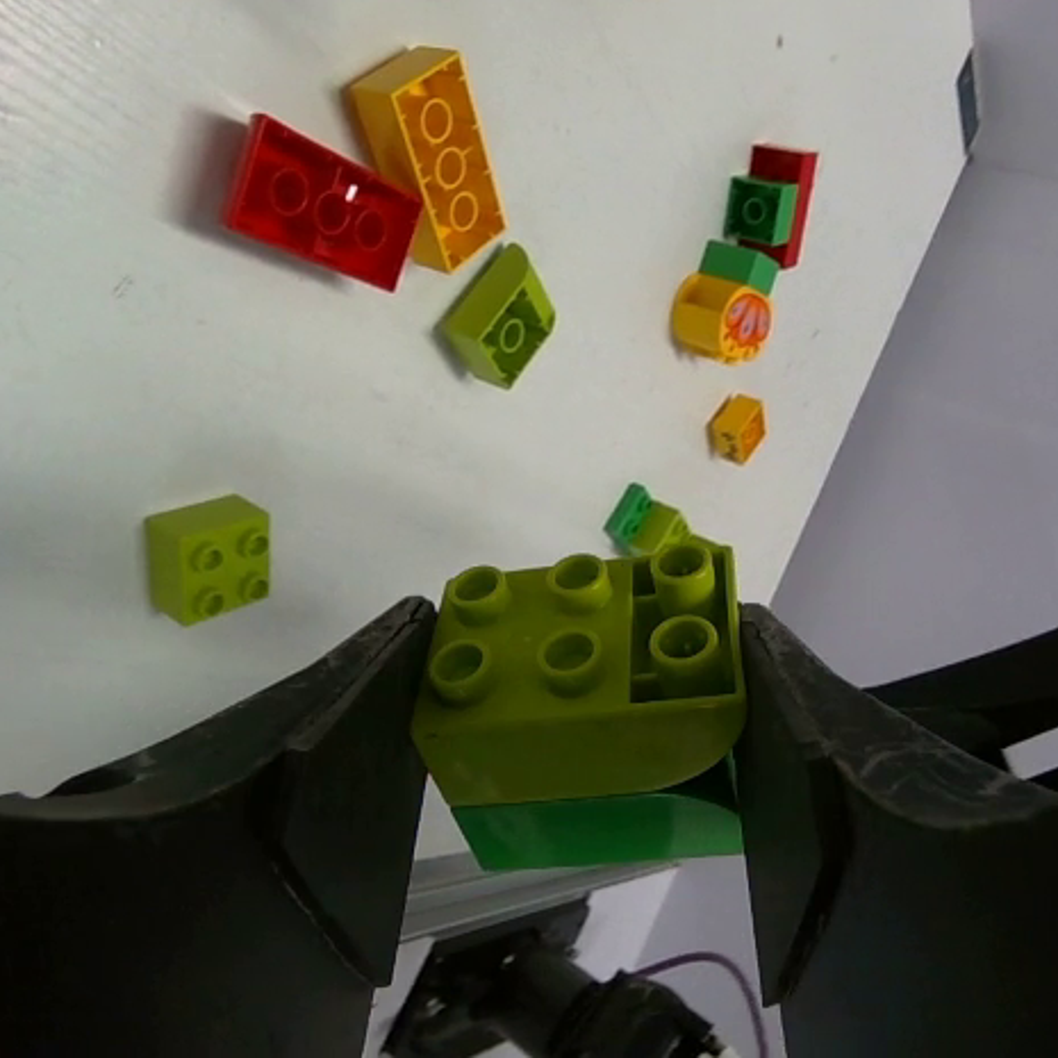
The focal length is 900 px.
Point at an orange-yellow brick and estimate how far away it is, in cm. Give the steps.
Location: (412, 103)
Opposite edges: (396, 58), (475, 252)
Apparent size = √((475 − 396)² + (252 − 58)²) = 209 px
True size ≈ 6.6 cm
Depth = focal length × true size ÷ apparent size = 900 × 6.6 ÷ 209 = 28.4 cm
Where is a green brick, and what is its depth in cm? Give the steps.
Location: (205, 547)
Opposite edges: (206, 502), (214, 616)
Apparent size = √((214 − 206)² + (616 − 502)²) = 114 px
True size ≈ 3.6 cm
Depth = focal length × true size ÷ apparent size = 900 × 3.6 ÷ 114 = 28.4 cm
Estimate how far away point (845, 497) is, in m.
0.858
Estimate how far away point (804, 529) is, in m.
0.867
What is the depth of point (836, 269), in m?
0.657
